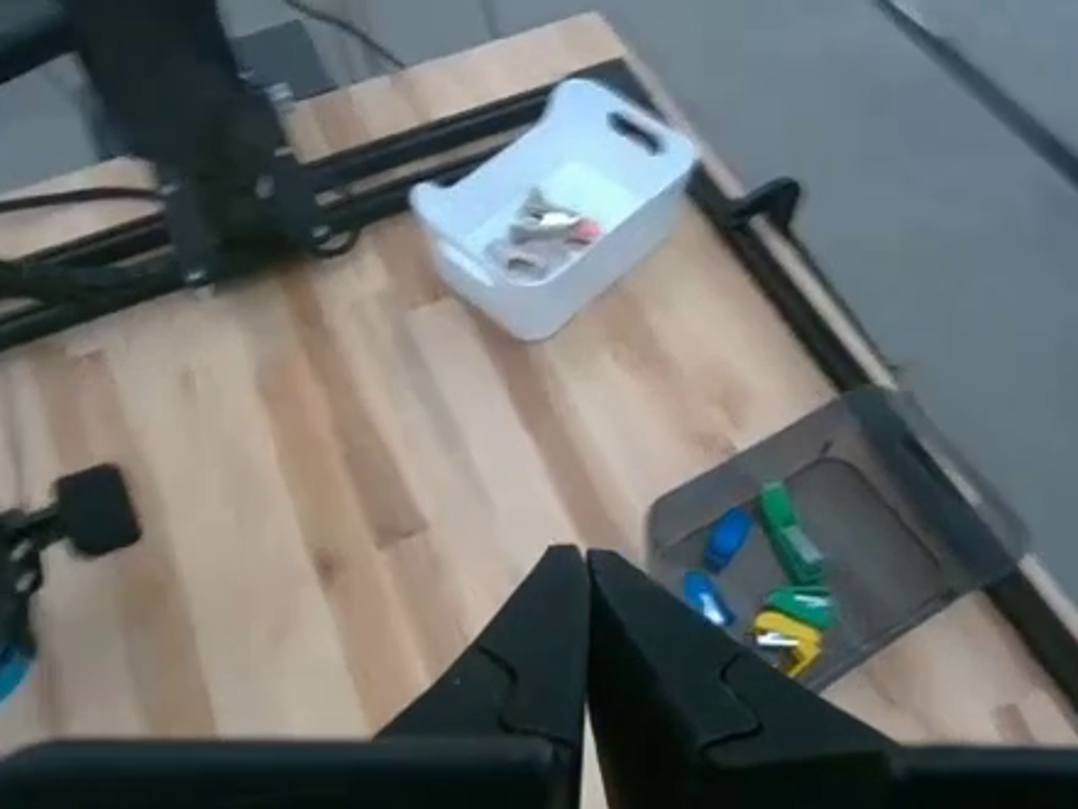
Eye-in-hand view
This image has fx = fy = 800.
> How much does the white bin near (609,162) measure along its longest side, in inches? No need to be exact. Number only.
8
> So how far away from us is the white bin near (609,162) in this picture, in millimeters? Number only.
684
